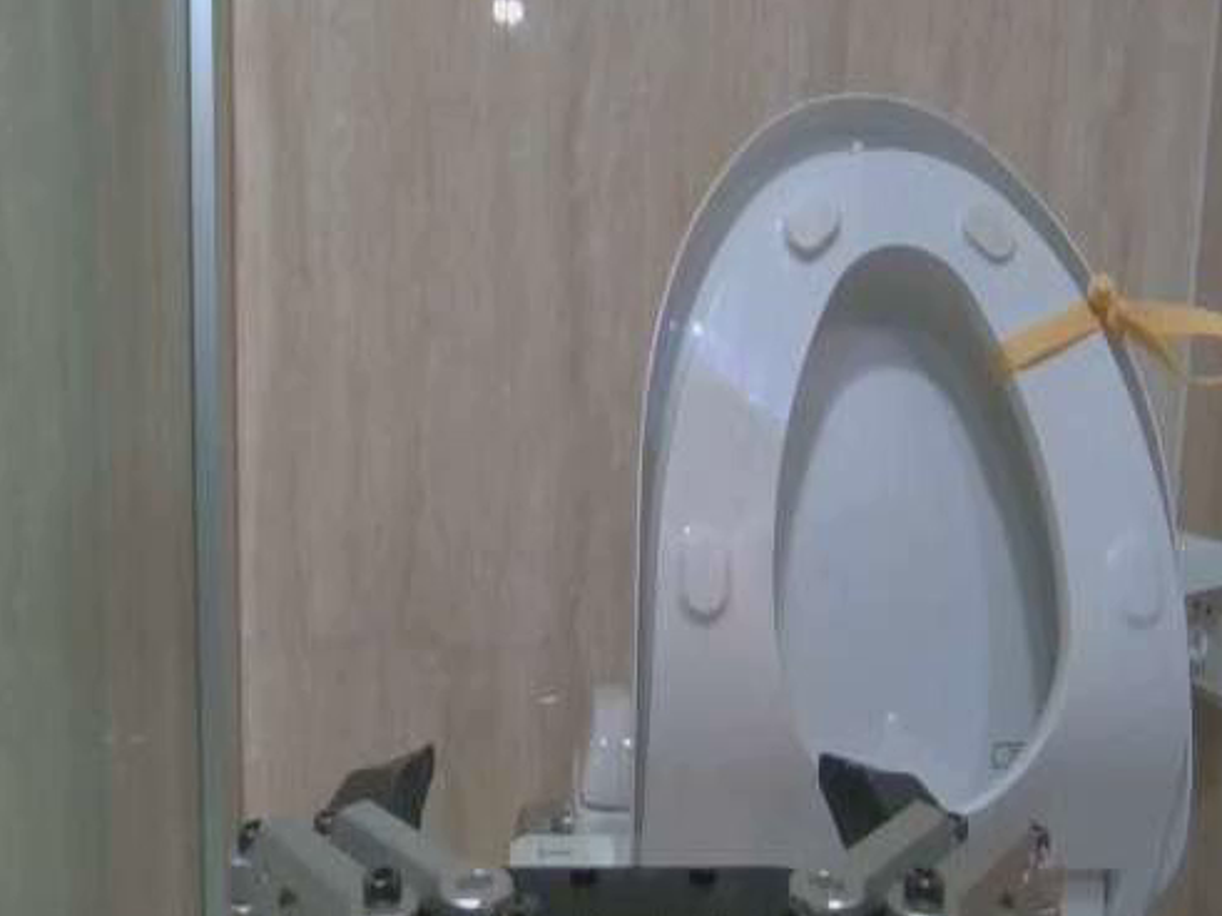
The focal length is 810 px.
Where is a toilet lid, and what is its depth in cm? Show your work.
Position in the image: (902, 541)
Edge pixels: (643, 486), (1157, 457)
Size in the image = √((1157 − 643)² + (486 − 457)²) = 515 px
Physical size ≈ 34.1 cm
Distance from the camera = focal length × physical size ÷ size in the image = 810 × 34.1 ÷ 515 = 53.6 cm
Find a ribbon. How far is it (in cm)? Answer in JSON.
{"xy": [1151, 324], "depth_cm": 53.4}
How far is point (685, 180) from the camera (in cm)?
83.7
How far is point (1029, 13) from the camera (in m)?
0.841
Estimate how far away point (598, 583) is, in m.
0.864
